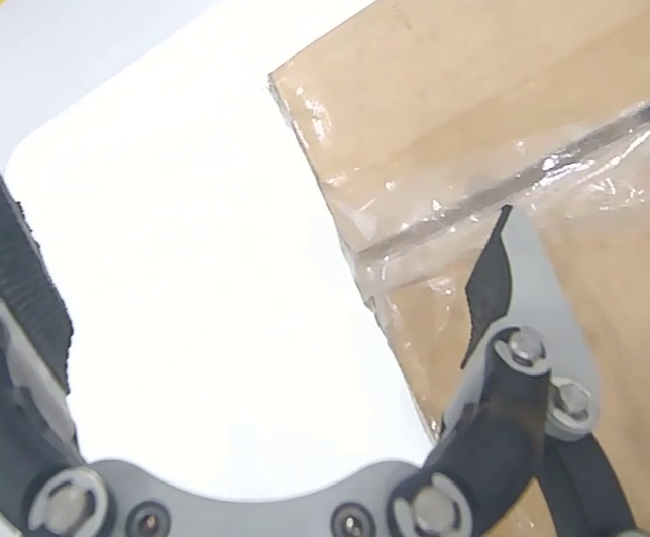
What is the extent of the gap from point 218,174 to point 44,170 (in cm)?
26.2

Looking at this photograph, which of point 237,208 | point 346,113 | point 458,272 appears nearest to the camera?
point 458,272

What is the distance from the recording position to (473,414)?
0.086 m

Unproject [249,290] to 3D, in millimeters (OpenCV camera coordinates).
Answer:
(-63, 18, 409)

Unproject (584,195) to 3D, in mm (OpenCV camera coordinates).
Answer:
(95, -27, 187)

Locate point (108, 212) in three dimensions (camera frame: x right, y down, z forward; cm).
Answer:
(-22.9, -5.7, 48.6)

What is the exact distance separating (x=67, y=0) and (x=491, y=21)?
202.2 cm

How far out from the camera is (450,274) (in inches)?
7.84

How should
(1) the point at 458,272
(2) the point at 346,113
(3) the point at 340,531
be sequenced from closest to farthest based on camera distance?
(3) the point at 340,531, (1) the point at 458,272, (2) the point at 346,113

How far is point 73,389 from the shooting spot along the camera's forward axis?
1.482 ft

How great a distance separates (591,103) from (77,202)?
495mm

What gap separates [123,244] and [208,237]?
0.102m

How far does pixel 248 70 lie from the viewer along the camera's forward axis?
45.9 cm

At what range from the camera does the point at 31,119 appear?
1543mm

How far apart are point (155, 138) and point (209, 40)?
0.408 feet

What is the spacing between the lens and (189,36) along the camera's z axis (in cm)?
50.0

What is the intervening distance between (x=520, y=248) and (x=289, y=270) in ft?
0.961

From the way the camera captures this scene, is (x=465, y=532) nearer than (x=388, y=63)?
Yes

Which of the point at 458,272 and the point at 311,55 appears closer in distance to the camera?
the point at 458,272

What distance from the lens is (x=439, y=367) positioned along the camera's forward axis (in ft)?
0.643

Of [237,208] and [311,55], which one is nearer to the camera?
[311,55]

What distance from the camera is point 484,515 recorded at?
0.078 meters

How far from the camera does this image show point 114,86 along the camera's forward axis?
1.734 ft
